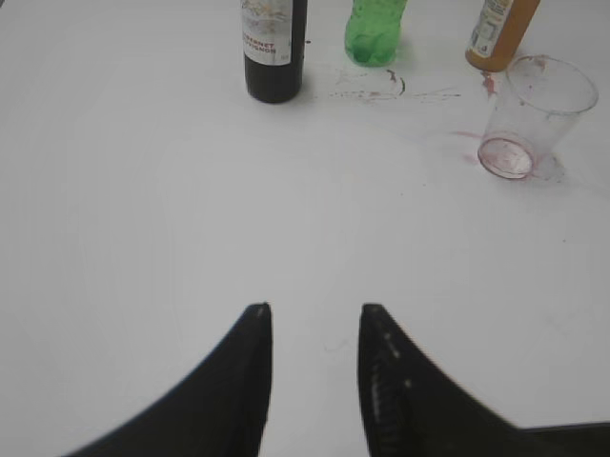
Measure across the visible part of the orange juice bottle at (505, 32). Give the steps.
True size ≈ 5.4 cm
Opposite edges: (477, 19), (521, 40)
Size in pixels = √((521 - 477)² + (40 - 19)²) = 49 px
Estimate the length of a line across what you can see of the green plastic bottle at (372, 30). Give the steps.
True size ≈ 6.2 cm
Opposite edges: (346, 25), (399, 36)
Size in pixels = √((399 - 346)² + (36 - 25)²) = 54 px
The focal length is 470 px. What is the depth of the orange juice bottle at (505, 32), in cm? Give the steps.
Depth = focal length × true size / size in pixels = 470 × 5.4 / 49 = 51.8 cm
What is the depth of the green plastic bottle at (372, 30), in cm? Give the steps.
Depth = focal length × true size / size in pixels = 470 × 6.2 / 54 = 54.0 cm
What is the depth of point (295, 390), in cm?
31.7
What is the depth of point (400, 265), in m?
0.386
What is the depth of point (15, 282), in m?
0.353
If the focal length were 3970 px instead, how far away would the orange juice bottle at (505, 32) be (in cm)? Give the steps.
Depth = focal length × true size / size in pixels = 3970 × 5.4 / 49 = 437.5 cm
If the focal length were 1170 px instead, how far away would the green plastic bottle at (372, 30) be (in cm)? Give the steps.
Depth = focal length × true size / size in pixels = 1170 × 6.2 / 54 = 134.3 cm
